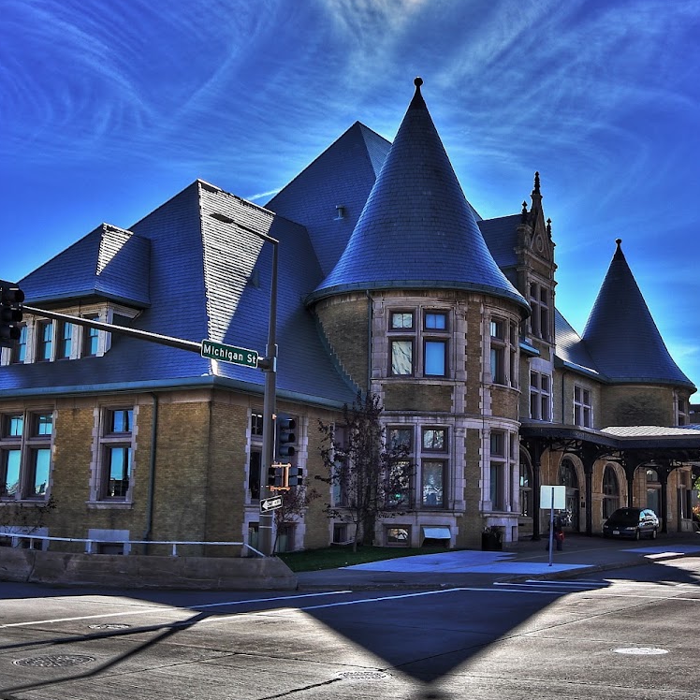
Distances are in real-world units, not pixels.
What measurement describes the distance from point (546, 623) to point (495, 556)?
14949 mm

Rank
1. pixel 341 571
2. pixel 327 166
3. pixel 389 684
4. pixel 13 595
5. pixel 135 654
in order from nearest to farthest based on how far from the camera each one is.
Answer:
1. pixel 389 684
2. pixel 135 654
3. pixel 13 595
4. pixel 341 571
5. pixel 327 166

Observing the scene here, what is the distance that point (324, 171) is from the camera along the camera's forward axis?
42.9m

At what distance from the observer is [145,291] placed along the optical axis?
31.4 meters

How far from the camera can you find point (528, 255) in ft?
138

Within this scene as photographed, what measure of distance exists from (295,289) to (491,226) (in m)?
12.4

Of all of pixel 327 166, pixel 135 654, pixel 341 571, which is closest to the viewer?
pixel 135 654

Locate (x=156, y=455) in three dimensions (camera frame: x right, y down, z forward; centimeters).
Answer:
(-559, 304, 2759)

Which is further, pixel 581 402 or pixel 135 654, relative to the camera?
pixel 581 402

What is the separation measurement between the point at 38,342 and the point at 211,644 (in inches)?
861

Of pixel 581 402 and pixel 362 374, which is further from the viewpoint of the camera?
pixel 581 402

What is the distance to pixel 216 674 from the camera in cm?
1014

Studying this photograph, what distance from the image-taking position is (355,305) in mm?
33689

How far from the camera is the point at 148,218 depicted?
35027mm

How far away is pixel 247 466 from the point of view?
91.4 ft

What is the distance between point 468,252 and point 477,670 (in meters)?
24.9

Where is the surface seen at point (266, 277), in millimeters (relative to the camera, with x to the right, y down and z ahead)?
(-2955, -2560, 33668)

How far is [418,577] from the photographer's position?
23037mm

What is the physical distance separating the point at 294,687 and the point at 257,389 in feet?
59.2

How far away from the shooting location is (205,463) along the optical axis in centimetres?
2651

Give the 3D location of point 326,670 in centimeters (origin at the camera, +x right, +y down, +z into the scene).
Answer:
(-26, 351, 1045)

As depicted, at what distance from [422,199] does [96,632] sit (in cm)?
2399

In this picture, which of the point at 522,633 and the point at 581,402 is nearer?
the point at 522,633
